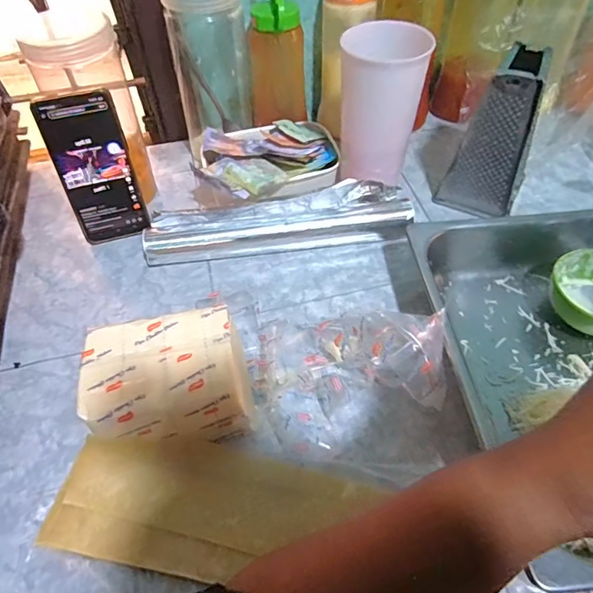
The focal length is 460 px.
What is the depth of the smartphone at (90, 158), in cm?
50.6
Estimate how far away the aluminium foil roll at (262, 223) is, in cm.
53.3
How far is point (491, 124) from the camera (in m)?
0.480
